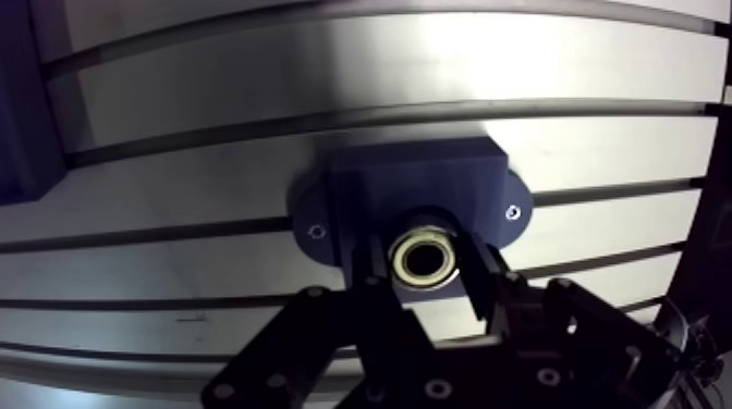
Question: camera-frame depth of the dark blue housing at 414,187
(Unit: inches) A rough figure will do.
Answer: 7 in

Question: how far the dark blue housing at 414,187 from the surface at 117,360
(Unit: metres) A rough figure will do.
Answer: 0.25 m

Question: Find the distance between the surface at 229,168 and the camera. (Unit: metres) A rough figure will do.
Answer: 0.19 m

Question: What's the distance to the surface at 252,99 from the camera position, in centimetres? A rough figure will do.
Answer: 18 cm

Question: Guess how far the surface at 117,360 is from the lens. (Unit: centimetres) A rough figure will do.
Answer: 26 cm

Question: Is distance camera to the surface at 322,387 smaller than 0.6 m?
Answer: Yes

